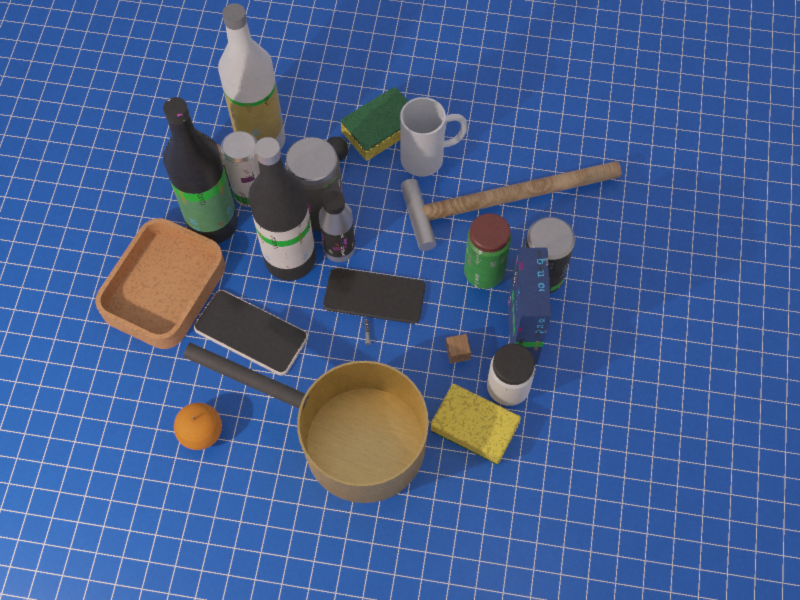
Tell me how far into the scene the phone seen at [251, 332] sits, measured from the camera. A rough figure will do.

The z-distance from the camera to the phone seen at [251, 332] is 5 ft.

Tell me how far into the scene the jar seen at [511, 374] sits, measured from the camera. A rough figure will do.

The z-distance from the camera to the jar seen at [511, 374] is 5 ft.

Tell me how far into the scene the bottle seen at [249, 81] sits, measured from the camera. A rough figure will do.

The z-distance from the camera to the bottle seen at [249, 81] is 5 ft.

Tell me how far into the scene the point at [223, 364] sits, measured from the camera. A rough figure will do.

The z-distance from the camera to the point at [223, 364] is 5 ft.

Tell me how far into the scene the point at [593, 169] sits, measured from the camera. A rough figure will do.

The z-distance from the camera to the point at [593, 169] is 6 ft.

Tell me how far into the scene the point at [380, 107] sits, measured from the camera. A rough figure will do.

The z-distance from the camera to the point at [380, 107] is 6 ft.

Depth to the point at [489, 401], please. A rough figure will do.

The point at [489, 401] lies at roughly 5 ft from the camera.

